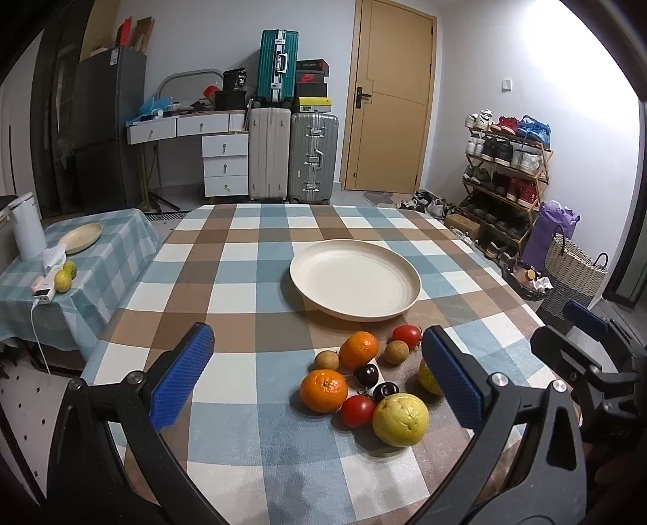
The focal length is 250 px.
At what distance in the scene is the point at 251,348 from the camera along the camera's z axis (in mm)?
262

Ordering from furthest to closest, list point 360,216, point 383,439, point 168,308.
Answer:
point 360,216 → point 168,308 → point 383,439

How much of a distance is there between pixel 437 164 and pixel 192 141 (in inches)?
101.66

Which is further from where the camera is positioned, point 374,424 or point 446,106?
point 446,106

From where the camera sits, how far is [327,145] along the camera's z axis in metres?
1.775

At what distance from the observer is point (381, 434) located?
16.1cm

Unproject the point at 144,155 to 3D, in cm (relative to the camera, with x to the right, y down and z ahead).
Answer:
(-151.4, -85.2, 167.3)

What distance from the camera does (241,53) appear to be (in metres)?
1.628

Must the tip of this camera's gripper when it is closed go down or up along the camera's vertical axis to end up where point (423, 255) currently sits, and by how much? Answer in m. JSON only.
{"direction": "up", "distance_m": 0.029}

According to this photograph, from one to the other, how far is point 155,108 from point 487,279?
2.325 metres

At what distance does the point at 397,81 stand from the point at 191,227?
2591 millimetres

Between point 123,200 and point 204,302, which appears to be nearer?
point 204,302

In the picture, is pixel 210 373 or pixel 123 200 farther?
pixel 123 200

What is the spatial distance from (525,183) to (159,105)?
2825 millimetres

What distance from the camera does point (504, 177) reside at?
1.422m

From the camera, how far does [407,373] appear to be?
0.243m

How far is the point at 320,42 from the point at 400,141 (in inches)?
53.98

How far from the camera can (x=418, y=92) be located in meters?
2.154

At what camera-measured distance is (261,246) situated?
1.530 feet

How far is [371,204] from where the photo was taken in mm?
2284

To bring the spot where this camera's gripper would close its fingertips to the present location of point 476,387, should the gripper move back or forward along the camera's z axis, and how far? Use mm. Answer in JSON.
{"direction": "back", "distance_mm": 71}

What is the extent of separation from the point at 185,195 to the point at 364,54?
2.233 meters

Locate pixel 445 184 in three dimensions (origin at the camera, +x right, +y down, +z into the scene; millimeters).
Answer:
(1399, -742, 2388)

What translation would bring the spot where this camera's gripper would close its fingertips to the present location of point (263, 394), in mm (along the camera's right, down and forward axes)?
(-52, 106, 82)

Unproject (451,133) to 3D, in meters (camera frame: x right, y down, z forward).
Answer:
(1.435, -1.271, 2.157)

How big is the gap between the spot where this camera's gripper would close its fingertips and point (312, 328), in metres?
0.180

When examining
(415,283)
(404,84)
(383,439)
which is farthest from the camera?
(404,84)
